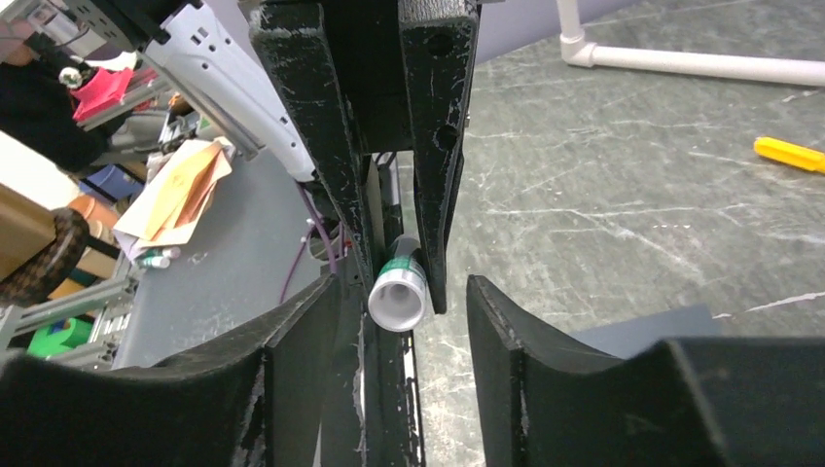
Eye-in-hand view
Is the glue stick at (396, 304) more than 4 cm in width?
No

Depth of the glue stick at (396, 304) from the viewer (cm)? Number only.
14.8

What's the distance between the glue stick at (396, 304) and the yellow screwdriver at (786, 153) (cm)? Number only.
49.5

